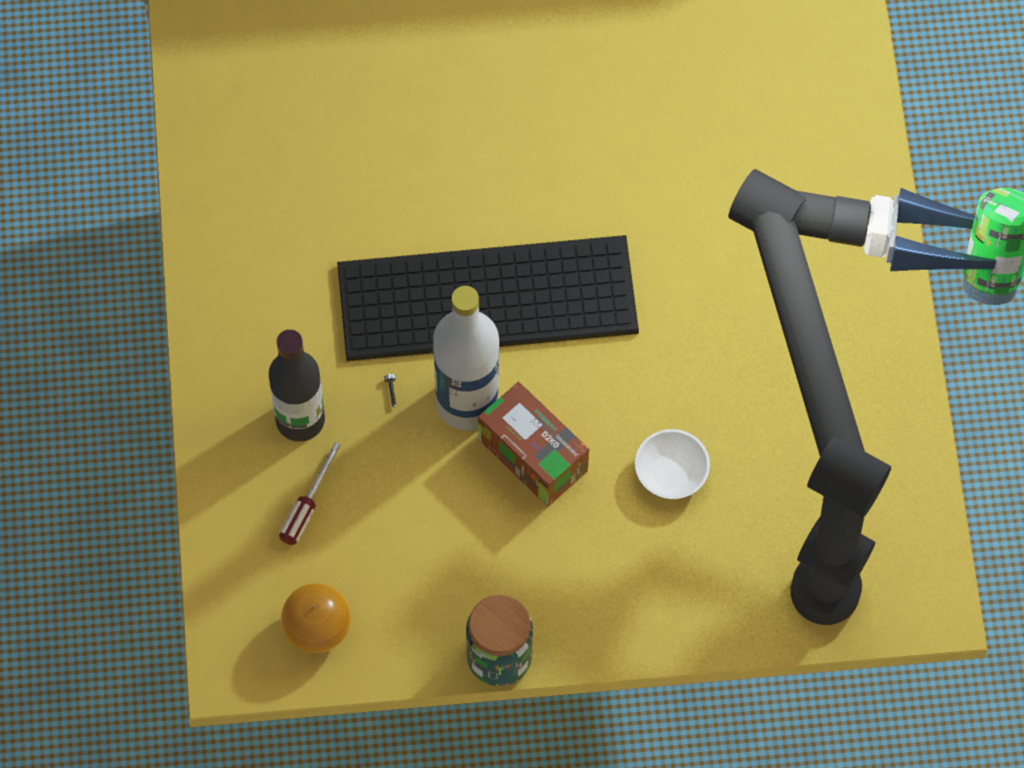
In this picture, how far from the camera is the screwdriver @ <304, 506>?
3.97 metres
9.2 metres — is the bottle @ <465, 362> closer than that to the camera?
yes
What is the distance between the camera and the bowl @ <672, 464>?
4.02 metres
Measured from the camera, is point <843, 464> farther than point <544, 30>?
no
Any idea how far the jar @ <499, 640> is from the bottle @ <465, 362>?
0.32 metres
